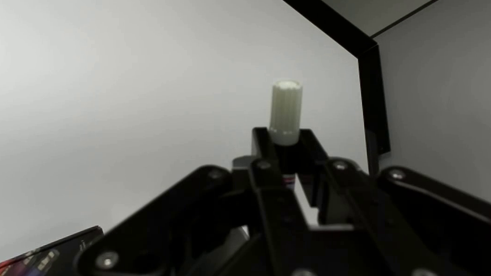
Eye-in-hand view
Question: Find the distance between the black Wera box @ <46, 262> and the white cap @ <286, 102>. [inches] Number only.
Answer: 9.9

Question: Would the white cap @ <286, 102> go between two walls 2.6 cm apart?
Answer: Yes.

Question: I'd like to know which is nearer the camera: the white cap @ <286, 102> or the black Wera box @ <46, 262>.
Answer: white cap

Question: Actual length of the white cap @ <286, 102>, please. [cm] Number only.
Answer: 3.1

